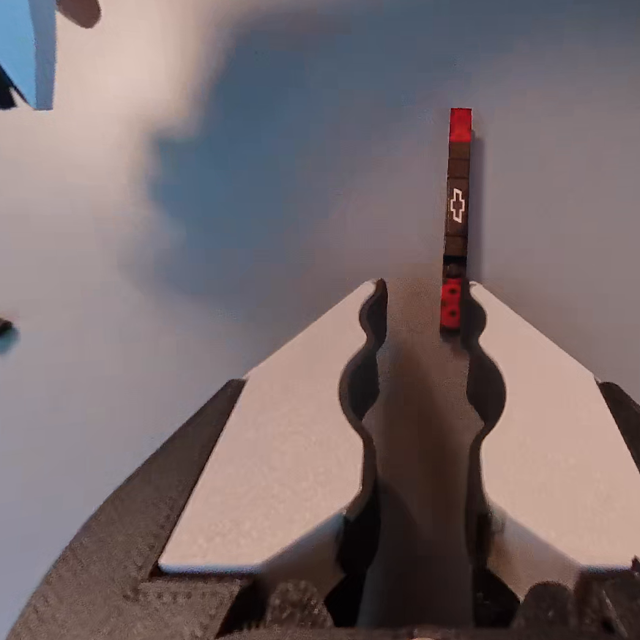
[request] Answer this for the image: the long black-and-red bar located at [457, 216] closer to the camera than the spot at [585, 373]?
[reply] No
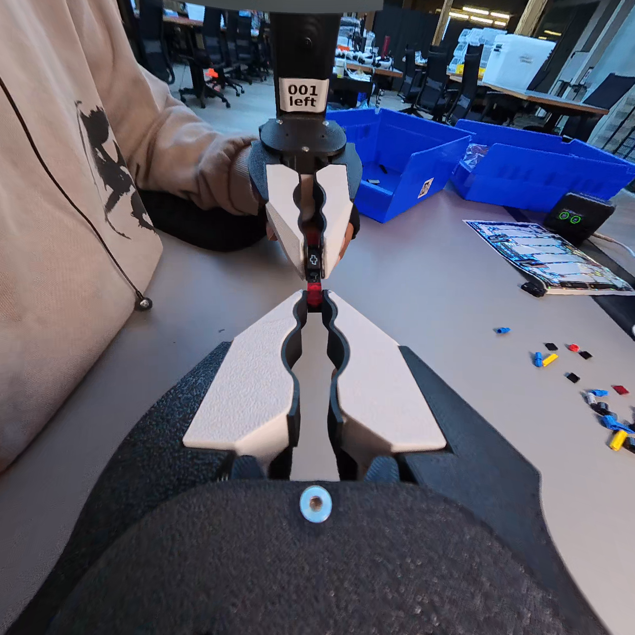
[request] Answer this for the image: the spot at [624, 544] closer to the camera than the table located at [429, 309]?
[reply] Yes
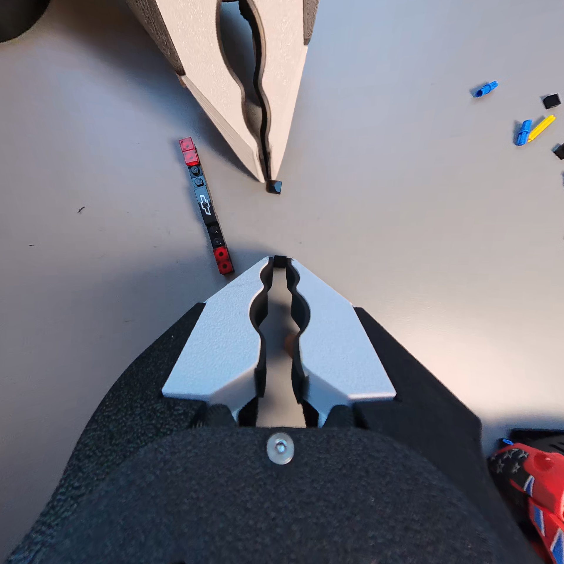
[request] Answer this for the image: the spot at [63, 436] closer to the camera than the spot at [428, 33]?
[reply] Yes
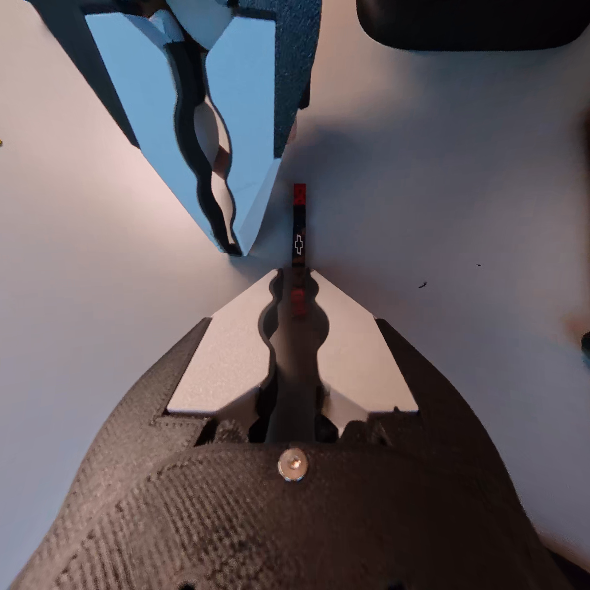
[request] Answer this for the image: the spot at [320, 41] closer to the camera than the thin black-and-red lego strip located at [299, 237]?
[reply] No
